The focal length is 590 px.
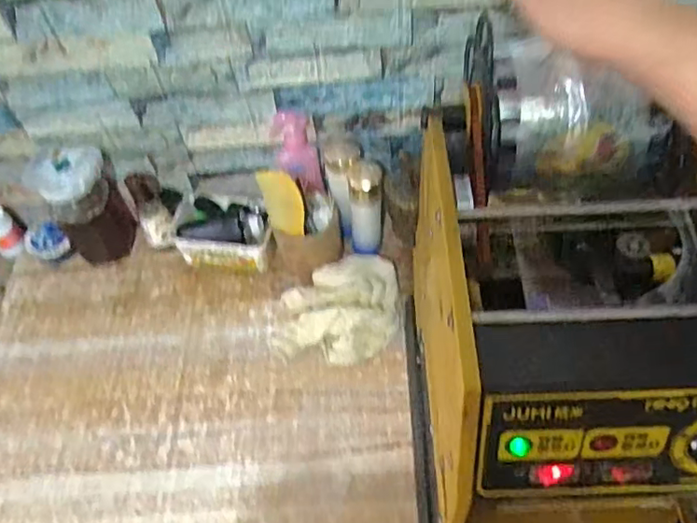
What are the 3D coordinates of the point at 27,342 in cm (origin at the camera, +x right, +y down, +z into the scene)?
(-43.7, 11.0, 82.6)

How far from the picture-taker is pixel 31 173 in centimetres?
77.7

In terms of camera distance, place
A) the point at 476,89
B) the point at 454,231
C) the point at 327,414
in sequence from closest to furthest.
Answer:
the point at 454,231 < the point at 476,89 < the point at 327,414

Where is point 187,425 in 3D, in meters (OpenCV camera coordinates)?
(-0.198, 0.201, 0.737)

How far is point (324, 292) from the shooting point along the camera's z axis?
0.783 m

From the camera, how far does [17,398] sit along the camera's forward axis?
78.0cm

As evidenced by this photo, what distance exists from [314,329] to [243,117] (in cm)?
28.7

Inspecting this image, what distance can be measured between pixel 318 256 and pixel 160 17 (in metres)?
0.348

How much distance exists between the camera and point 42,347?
2.699 feet

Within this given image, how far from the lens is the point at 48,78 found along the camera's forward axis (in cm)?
70.9

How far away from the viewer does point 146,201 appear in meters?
0.827

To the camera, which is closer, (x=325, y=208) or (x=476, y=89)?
(x=476, y=89)

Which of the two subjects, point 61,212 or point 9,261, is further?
point 9,261

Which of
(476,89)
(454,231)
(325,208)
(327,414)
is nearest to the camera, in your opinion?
(454,231)

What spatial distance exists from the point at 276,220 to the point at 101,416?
0.327m

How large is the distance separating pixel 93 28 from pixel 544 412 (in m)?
0.610

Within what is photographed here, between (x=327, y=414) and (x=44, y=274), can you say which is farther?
(x=44, y=274)

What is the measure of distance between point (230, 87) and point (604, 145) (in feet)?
1.540

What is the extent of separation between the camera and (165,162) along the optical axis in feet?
2.715

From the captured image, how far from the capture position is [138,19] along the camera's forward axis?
0.655m

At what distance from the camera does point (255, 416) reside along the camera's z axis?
2.428ft

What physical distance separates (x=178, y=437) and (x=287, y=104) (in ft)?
1.422

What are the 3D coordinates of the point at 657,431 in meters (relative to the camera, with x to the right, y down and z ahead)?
(0.181, 0.099, 0.341)
